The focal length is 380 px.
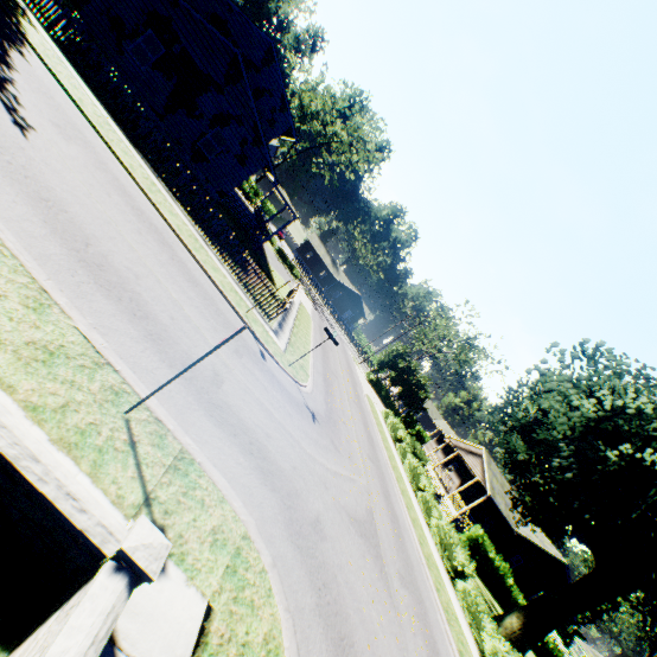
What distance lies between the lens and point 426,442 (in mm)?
54221

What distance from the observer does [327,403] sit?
19.7m

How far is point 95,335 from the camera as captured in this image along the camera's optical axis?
21.5 ft

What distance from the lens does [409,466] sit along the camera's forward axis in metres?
28.4

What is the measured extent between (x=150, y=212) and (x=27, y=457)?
39.0 ft

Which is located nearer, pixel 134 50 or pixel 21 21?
pixel 21 21

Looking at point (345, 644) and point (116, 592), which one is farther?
point (345, 644)

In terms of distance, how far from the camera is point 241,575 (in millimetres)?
5726

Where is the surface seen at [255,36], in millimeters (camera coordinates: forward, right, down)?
(28913, -5369, -21339)

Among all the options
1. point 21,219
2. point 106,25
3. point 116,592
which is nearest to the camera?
point 116,592

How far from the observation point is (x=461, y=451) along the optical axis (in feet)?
130

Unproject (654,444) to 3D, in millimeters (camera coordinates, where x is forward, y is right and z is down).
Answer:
(15517, 13479, 4826)

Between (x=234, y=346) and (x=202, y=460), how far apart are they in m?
5.79

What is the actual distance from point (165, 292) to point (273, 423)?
15.6 feet

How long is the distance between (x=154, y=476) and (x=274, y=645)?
3.08 meters

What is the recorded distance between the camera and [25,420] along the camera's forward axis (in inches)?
168

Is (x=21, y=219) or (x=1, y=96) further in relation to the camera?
(x=1, y=96)

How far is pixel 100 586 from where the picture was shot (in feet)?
10.2

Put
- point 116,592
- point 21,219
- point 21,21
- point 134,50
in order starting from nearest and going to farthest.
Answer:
point 116,592 → point 21,219 → point 21,21 → point 134,50

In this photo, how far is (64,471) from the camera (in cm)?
346

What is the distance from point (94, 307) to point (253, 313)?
10.0 meters

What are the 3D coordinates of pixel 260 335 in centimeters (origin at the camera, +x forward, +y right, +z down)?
(1580, -285, 31)

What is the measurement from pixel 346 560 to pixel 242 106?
2297 centimetres
